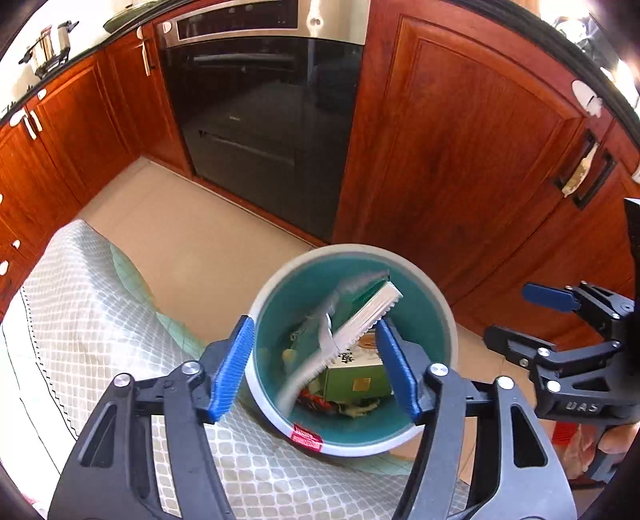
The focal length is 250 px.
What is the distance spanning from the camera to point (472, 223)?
37.2 cm

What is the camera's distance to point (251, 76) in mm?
378

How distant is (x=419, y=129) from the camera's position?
31.0 centimetres

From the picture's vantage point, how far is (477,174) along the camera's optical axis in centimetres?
30.4

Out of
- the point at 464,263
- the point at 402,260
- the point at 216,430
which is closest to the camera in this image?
the point at 216,430

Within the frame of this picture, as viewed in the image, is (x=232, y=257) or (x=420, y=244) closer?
(x=420, y=244)

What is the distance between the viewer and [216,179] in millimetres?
783

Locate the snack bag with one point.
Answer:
(352, 316)

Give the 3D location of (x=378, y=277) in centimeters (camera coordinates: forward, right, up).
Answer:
(31.0, 8.5, -2.3)

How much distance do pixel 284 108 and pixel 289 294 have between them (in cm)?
35.5

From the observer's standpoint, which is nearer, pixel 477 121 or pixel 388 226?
pixel 477 121

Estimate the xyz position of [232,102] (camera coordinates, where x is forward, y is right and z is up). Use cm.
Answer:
(45.9, -18.4, 36.3)

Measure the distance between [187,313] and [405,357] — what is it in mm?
741

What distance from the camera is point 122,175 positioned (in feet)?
3.036

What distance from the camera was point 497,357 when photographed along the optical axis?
0.608m

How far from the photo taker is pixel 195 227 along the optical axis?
83.5cm

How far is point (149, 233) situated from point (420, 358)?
100.9cm

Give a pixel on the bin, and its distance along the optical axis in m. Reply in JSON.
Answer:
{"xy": [436, 304], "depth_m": 0.262}

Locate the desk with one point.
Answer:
[92, 312]

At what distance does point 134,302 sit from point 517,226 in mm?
593
